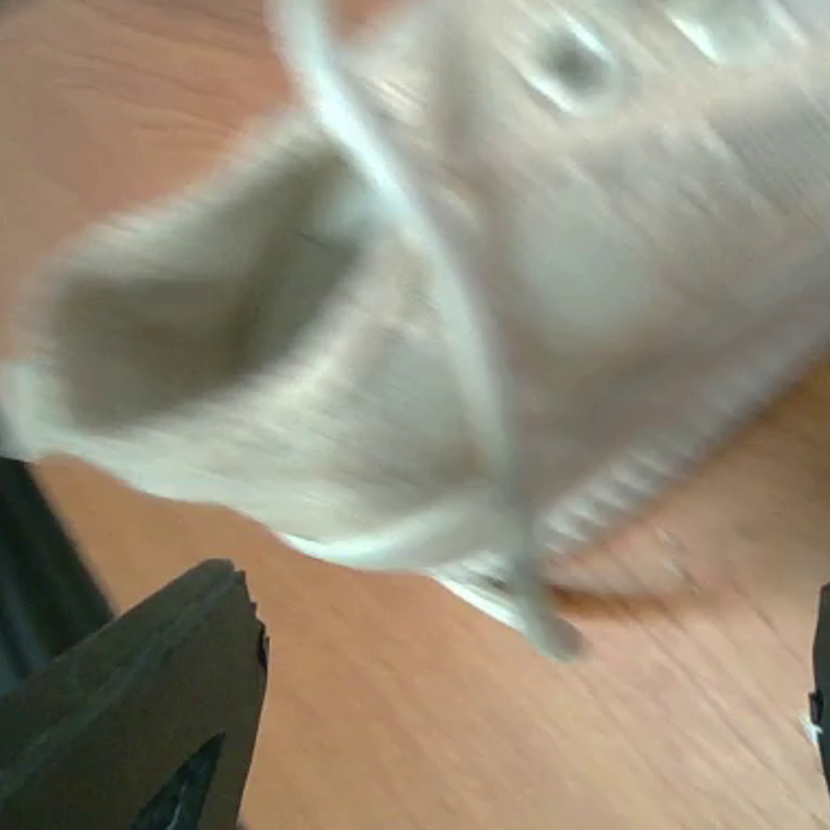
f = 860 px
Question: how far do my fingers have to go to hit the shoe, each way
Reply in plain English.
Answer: To touch the shoe, the robot must shift its gripper 0.9 inches to the right, 2.2 inches up and 0.6 inches forward.

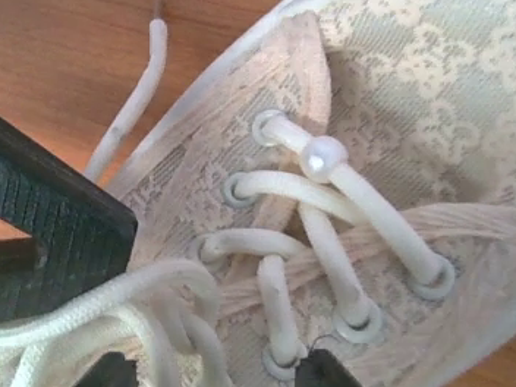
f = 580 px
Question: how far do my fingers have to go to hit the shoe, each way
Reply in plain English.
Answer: To touch the shoe, the robot must shift its gripper 1.9 inches to the right, 0.9 inches up and 1.9 inches forward.

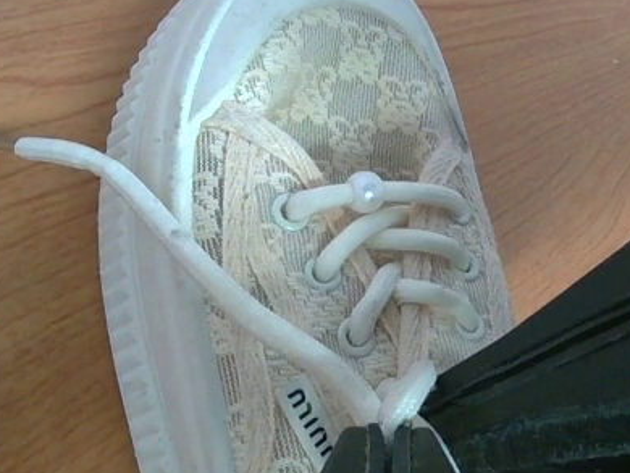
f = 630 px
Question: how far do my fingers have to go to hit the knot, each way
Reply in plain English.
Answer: To touch the knot, the robot must shift its gripper 0.1 inches to the right, 0.3 inches up and 0.3 inches forward.

